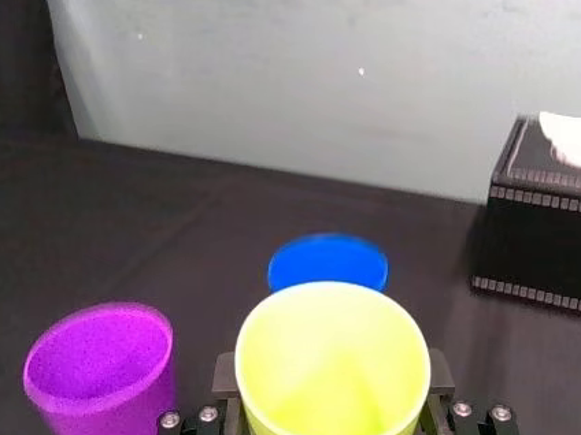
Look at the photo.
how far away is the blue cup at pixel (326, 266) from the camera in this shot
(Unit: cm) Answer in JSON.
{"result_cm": 31.7}
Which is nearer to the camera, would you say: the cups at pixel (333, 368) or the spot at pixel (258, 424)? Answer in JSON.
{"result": "spot at pixel (258, 424)"}
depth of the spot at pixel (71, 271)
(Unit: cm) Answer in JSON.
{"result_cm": 44.0}
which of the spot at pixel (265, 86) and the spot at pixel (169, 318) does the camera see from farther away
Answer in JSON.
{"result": "spot at pixel (265, 86)"}
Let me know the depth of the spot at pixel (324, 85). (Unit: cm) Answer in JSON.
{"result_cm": 81.5}
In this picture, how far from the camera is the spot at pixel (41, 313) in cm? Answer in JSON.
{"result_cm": 39.3}
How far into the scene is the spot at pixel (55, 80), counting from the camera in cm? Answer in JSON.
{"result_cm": 93.9}
